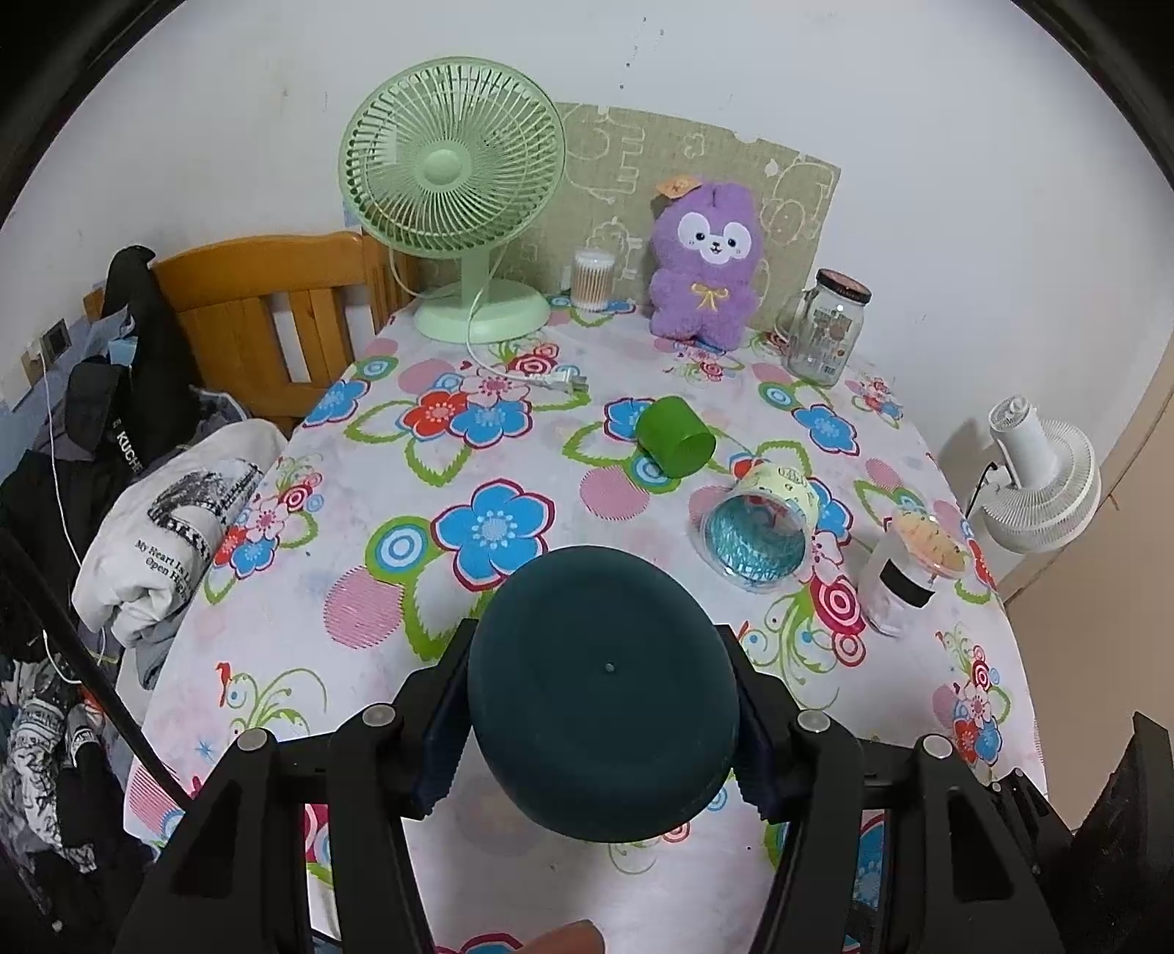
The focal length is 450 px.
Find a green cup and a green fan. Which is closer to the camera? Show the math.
Green cup: at (670, 432), depth ≈ 33.8 cm
Green fan: at (454, 153), depth ≈ 28.3 cm
Depths: 28.3 < 33.8
Closer: green fan
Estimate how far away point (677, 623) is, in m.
0.089
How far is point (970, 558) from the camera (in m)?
0.345
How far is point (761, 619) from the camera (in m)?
0.284
